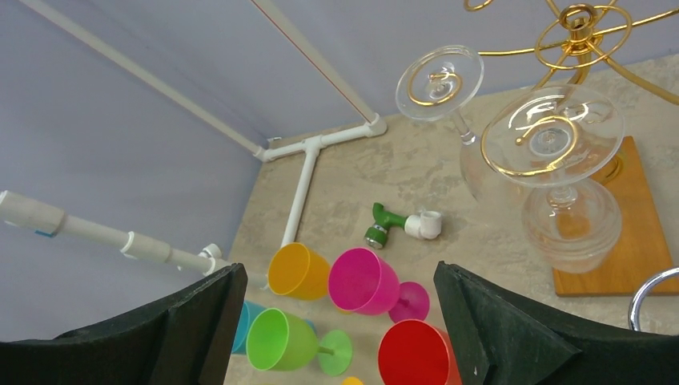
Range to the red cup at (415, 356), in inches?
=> 15.7 in or so.
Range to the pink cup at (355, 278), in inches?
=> 19.8 in or so.
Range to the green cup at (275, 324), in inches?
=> 20.4 in or so.
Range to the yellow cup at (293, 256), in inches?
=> 22.2 in or so.
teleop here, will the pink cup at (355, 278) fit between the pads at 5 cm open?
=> No
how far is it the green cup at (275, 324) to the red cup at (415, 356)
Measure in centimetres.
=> Close to 22.2 cm.
